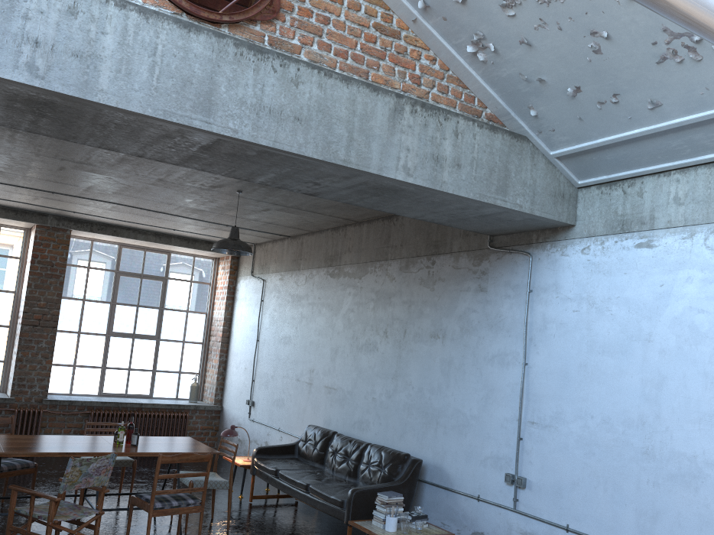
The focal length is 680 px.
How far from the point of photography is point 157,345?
43.1 feet

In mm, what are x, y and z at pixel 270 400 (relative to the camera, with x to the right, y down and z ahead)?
(-1406, 2183, 11107)

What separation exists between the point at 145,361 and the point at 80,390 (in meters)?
1.25

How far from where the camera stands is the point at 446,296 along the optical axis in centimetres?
759

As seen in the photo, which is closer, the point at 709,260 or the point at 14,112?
the point at 14,112

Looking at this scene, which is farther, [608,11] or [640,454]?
[640,454]

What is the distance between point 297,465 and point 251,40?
18.5 feet

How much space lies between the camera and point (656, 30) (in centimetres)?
433

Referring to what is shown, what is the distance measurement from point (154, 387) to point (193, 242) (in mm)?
2894

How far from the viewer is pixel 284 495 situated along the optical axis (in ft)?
30.1

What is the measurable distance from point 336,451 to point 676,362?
4526 mm

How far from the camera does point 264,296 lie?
39.1 feet

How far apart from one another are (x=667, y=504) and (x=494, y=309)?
2.48 meters

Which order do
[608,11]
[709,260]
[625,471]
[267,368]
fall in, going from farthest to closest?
[267,368] > [625,471] > [709,260] > [608,11]

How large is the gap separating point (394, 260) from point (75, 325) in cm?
687

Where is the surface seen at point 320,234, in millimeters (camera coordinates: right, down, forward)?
(-557, -511, 10442)

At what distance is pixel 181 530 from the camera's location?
23.3ft

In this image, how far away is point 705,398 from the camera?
4854mm

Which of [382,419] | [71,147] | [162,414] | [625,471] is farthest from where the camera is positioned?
[162,414]

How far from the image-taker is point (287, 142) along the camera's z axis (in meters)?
4.66

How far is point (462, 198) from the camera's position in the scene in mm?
5517

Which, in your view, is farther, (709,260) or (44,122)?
(709,260)

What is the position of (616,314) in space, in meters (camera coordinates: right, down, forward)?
(2.17, 0.39, 5.61)
